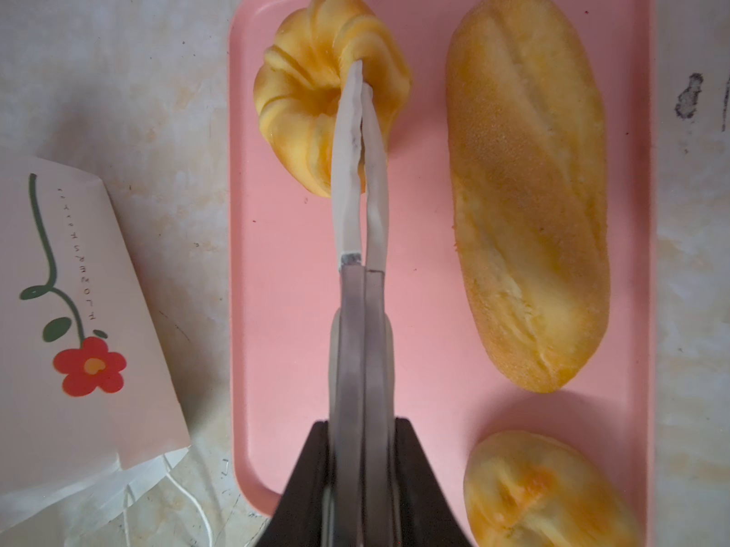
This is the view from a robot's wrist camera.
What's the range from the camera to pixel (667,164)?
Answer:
16.8 centimeters
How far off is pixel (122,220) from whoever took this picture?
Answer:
29.4 centimeters
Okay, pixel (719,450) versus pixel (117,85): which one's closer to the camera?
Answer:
Pixel (719,450)
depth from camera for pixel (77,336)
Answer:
20.2 centimeters
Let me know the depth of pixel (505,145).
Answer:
14.6 centimeters
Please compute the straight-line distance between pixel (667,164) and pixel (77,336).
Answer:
36.9 centimeters
